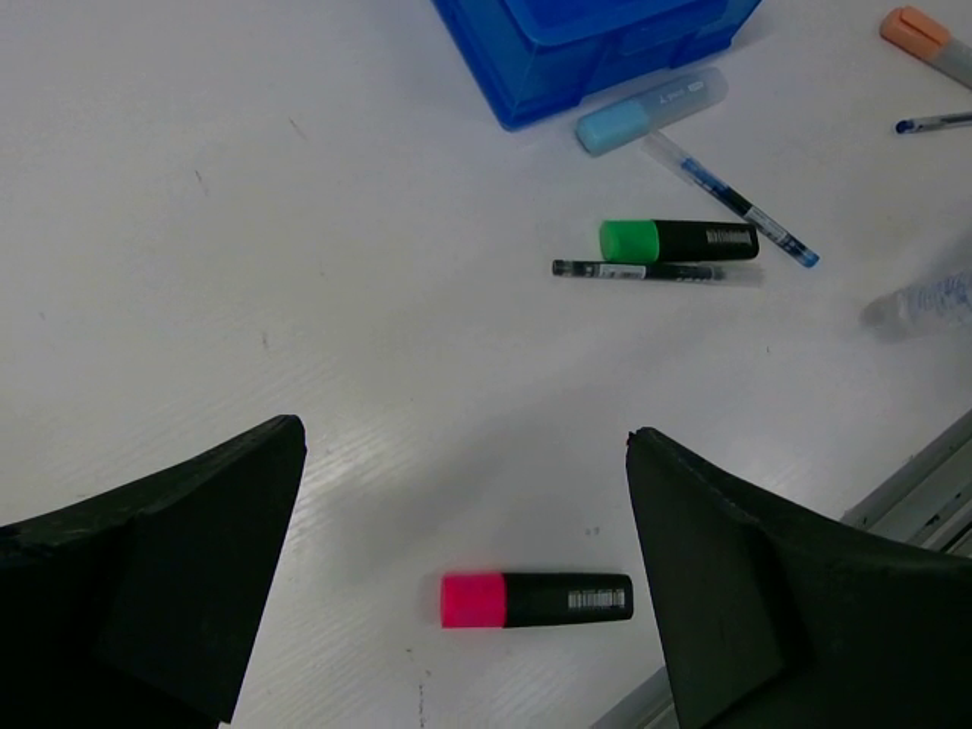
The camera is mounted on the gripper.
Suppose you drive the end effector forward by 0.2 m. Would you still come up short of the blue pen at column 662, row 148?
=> yes
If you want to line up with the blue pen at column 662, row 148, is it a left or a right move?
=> right
